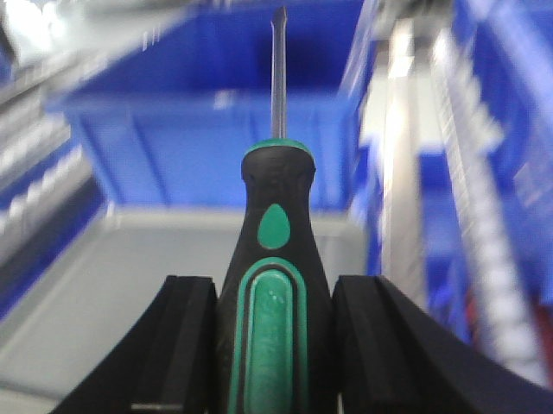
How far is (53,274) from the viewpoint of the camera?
472 mm

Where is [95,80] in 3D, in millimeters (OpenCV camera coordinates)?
(-223, -139, 534)

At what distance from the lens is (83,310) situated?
429 mm

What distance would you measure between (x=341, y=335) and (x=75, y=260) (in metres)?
0.47

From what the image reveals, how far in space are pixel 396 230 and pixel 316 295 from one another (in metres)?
0.35

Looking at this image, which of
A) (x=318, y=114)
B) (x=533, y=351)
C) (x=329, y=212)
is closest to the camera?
(x=533, y=351)

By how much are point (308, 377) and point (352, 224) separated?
38.3 centimetres

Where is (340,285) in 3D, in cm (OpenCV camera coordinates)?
(1.5, 2.3, 10.3)

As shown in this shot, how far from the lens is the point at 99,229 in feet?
1.74

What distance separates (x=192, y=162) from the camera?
0.49m

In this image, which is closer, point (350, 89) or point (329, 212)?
point (350, 89)

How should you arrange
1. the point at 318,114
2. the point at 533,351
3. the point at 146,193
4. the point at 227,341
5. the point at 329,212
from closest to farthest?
the point at 227,341 → the point at 533,351 → the point at 318,114 → the point at 329,212 → the point at 146,193

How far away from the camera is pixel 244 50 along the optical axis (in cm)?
86.9

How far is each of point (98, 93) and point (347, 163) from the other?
0.32 meters

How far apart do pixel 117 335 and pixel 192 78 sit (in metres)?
0.50

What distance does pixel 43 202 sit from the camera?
0.57m

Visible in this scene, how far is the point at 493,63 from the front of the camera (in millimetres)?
590

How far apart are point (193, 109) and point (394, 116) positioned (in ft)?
0.99

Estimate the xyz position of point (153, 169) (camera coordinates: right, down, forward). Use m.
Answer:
(-0.148, -0.028, 0.518)

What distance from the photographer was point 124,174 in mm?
536

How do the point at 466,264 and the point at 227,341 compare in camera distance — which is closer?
the point at 227,341

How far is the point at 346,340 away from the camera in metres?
0.09

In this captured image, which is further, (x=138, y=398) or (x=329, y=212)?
(x=329, y=212)
